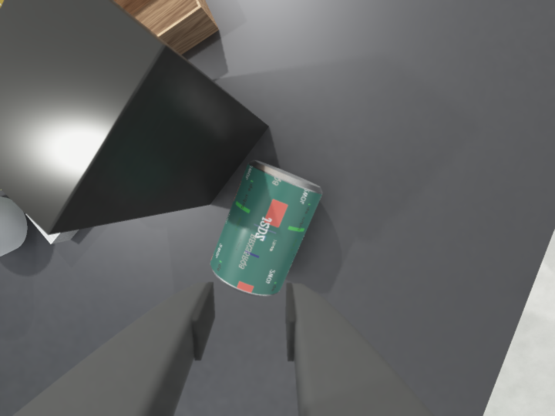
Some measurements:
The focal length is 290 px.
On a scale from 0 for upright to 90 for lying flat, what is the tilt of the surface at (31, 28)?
about 90 degrees
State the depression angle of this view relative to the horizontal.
about 77 degrees
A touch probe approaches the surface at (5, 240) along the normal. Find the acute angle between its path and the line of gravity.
about 78 degrees
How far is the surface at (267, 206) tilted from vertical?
about 88 degrees
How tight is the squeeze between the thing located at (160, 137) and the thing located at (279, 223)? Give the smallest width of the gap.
about 0.7 in
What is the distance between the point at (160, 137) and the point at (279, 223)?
about 4.5 in
